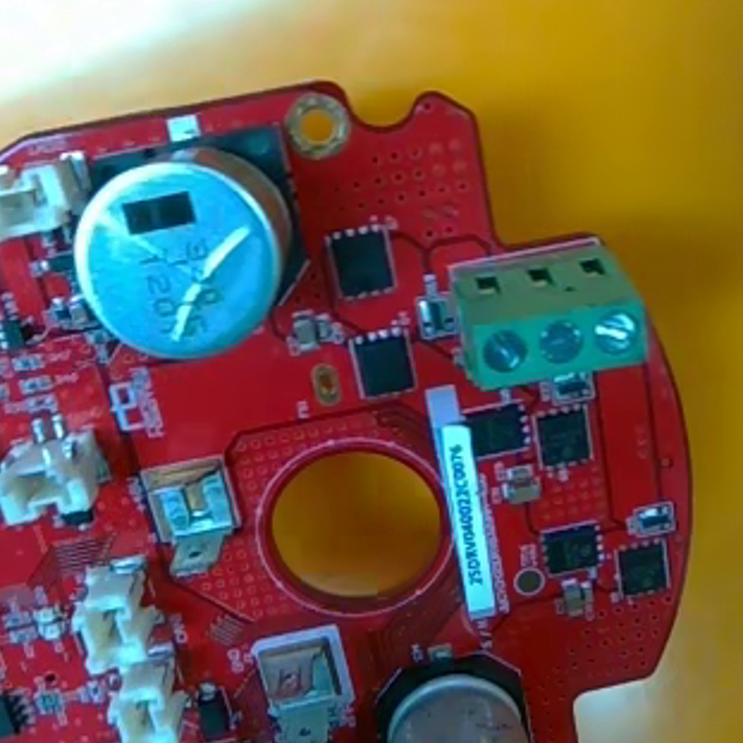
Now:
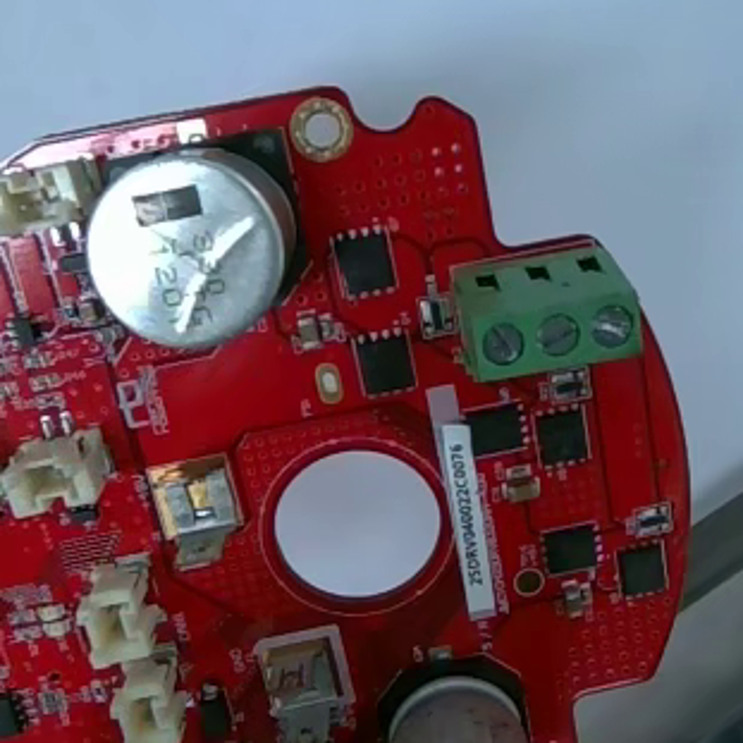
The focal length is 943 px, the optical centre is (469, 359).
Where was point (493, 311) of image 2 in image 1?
moved
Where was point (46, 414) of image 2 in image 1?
moved
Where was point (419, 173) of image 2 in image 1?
moved
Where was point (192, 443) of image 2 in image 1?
moved
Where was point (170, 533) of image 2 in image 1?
moved
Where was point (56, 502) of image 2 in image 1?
moved
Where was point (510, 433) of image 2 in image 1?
moved
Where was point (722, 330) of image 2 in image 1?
out of view
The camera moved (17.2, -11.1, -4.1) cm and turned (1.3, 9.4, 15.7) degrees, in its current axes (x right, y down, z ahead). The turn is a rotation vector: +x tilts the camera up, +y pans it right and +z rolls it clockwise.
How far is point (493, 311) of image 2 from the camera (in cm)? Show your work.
Match in image 1: it moved, so can't triangulate
Depth by eye ≈ 9.4 cm
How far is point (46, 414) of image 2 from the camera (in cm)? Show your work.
Match in image 1: it moved, so can't triangulate
Depth by eye ≈ 9.8 cm
